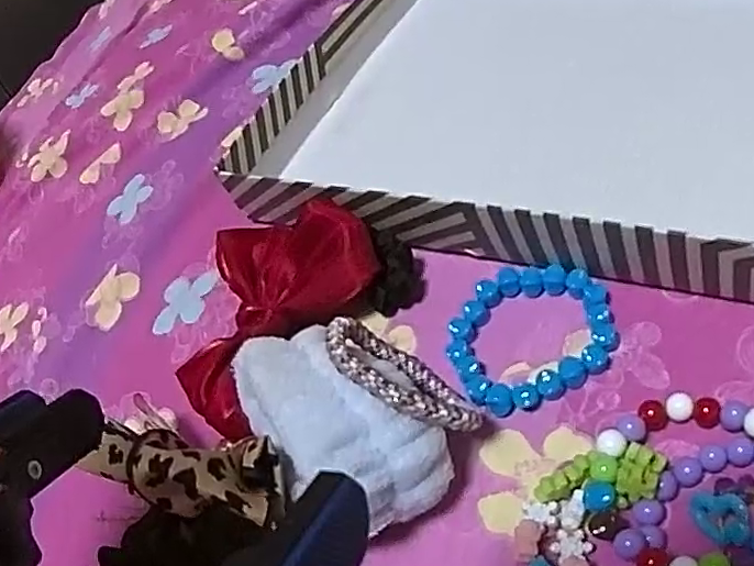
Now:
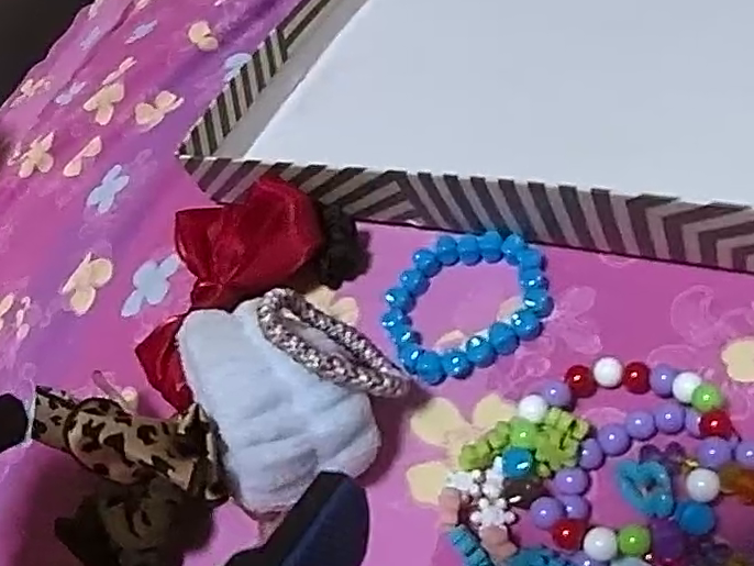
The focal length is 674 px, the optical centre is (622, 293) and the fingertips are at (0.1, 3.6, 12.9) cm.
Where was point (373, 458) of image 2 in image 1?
[446, 490]
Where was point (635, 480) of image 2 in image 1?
[711, 511]
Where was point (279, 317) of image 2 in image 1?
[348, 348]
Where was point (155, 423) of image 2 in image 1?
[220, 455]
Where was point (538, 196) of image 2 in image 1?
[611, 234]
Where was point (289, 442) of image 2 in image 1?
[369, 476]
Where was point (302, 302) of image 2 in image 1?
[363, 331]
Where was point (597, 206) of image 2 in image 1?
[671, 247]
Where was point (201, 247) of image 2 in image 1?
[247, 269]
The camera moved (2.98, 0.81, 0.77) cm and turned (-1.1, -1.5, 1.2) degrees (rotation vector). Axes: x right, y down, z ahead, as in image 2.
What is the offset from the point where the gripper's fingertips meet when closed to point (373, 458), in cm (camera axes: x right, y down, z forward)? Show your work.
Same point in image 1: (446, 490)
Lens distortion: too large to triangulate
Depth: about 19.9 cm
Right of the camera: about -7.9 cm
Down from the camera: about 5.2 cm
Offset = (right, down, depth) - fingertips = (-7.9, 5.2, 19.9) - (0.1, 3.6, 12.9) = (-8.0, 1.6, 7.0) cm
Between the fingers? no
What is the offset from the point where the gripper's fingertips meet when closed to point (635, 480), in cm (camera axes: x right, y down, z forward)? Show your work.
Same point in image 1: (711, 511)
Lens distortion: small
Without the rotation = (711, 511) rotated by (1.1, 1.5, -1.2) degrees = (733, 496)
Parallax in x = 733 - 635 = 98 px
Pixels from centre = 733 - 622 = 111 px
Depth = (focal length * move right - pixels from centre * move ahead) / parallax = (674 * 2.98 - 111 * 0.77) / 98 = (2008.52 - 85.47) / 98 = 1923.05 / 98 = 19.6 cm
Right of the camera: about 0.4 cm
Down from the camera: about 5.6 cm
Offset = (right, down, depth) - fingertips = (0.4, 5.6, 19.6) - (0.1, 3.6, 12.9) = (0.3, 2.0, 6.7) cm
Between the fingers? no
